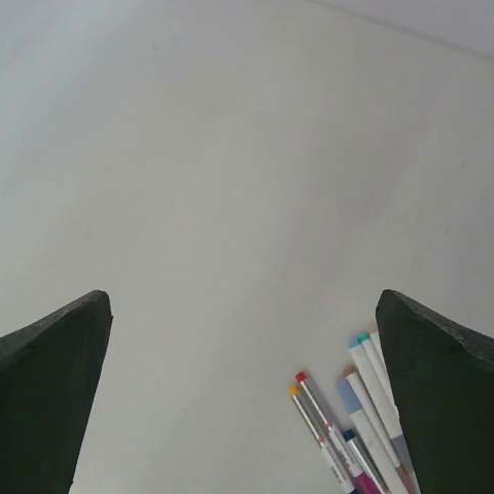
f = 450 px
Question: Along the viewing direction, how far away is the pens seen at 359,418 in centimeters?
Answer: 40.1

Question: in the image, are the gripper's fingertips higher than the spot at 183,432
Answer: yes

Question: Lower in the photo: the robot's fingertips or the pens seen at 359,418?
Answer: the pens seen at 359,418

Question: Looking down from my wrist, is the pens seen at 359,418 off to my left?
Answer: no

